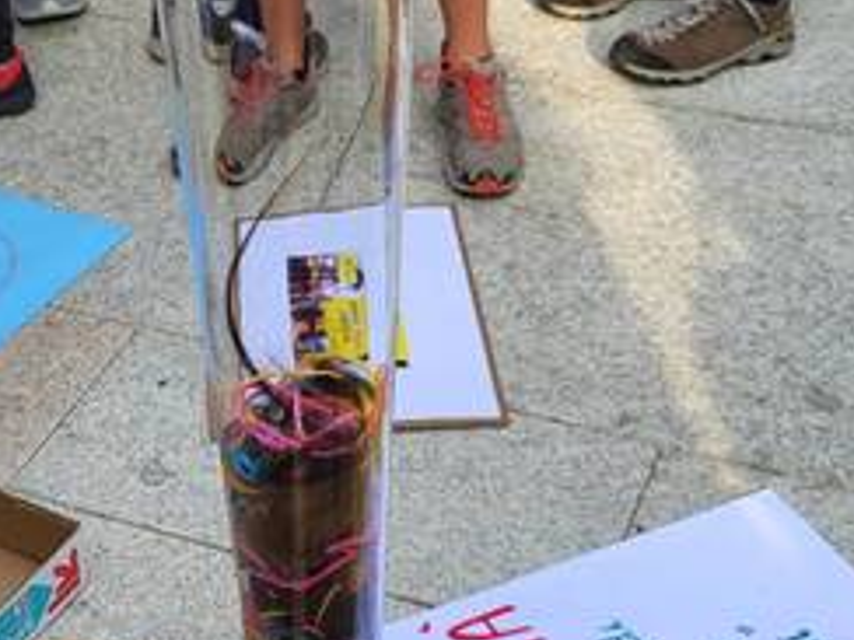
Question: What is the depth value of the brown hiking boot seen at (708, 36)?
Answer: 234.4 centimeters

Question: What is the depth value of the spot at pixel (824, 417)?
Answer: 185.7 centimeters

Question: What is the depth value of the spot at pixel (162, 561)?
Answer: 176.5 centimeters

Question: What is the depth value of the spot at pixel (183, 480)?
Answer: 184.5 centimeters

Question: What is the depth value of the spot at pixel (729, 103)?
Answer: 230.7 centimeters

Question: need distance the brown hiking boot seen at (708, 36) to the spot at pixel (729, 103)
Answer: 9.2 centimeters

